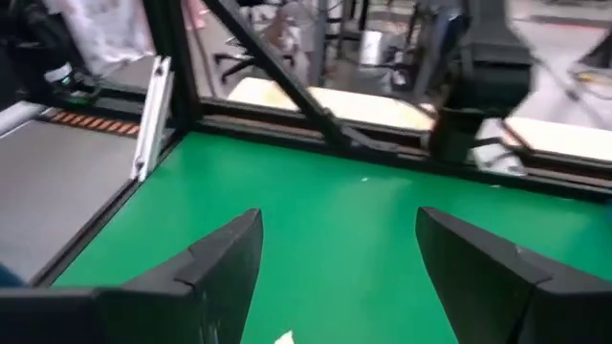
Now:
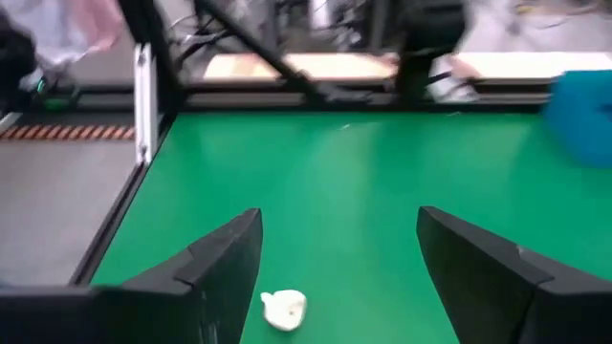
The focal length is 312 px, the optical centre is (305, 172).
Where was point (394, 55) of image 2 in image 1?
[432, 109]
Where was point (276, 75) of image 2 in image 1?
[299, 108]
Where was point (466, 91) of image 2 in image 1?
[511, 162]
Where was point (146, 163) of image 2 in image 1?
[140, 179]
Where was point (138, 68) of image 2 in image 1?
[153, 78]
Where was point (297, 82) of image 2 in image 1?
[321, 120]
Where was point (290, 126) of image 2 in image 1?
[303, 166]
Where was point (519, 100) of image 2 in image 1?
[576, 184]
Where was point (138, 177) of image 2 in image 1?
[127, 191]
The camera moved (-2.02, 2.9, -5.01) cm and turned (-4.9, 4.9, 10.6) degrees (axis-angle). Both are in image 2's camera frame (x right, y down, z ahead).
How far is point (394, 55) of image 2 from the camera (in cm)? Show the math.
Same point in image 1: (432, 109)
Lens distortion: small
Corrected for the turn = (432, 109) rotated by (4.9, -4.9, -10.6) degrees = (389, 63)
Parallax in y = 63 - 55 = 8 px, too small to triangulate
Depth ≈ 44.2 cm
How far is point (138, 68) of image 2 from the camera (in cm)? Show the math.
Same point in image 1: (153, 78)
Lens distortion: small
Corrected for the turn = (153, 78) rotated by (4.9, -4.9, -10.6) degrees = (95, 78)
Parallax in x = 95 - 138 = -43 px
Pixels from centre = 95 - 305 = -210 px
Depth = (focal length * move right - pixels from centre * move ahead) / parallax = (312 * (-2.02) - (-210) * (-5.01)) / (-43) = (-630.24 - 1052.1) / (-43) = -1682.34 / (-43) = 39.1 cm
